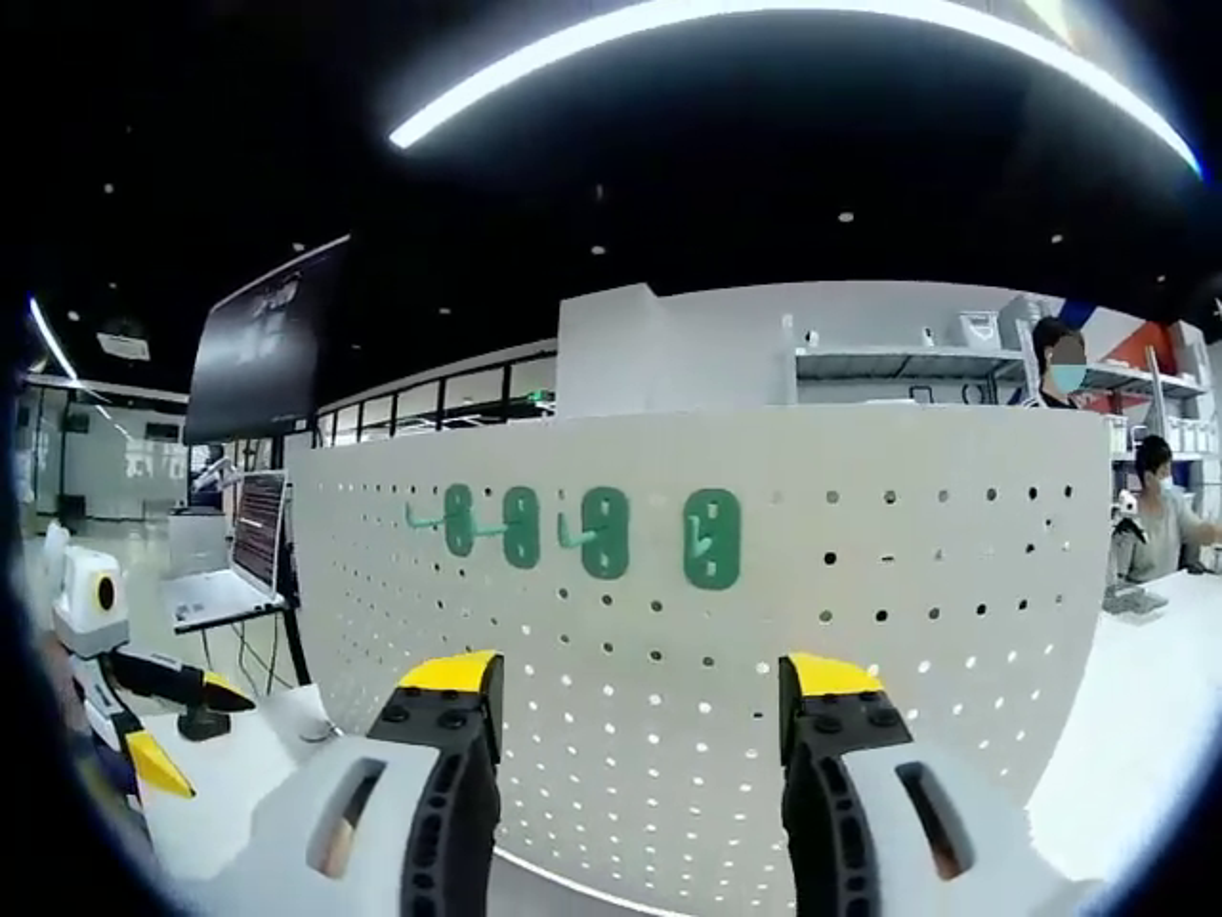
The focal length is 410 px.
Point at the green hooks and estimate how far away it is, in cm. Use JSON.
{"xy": [604, 532], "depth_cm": 19.4}
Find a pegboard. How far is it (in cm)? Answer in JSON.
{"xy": [898, 631], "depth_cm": 13.8}
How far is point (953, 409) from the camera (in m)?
0.134
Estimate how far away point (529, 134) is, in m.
1.553
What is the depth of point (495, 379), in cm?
399.7
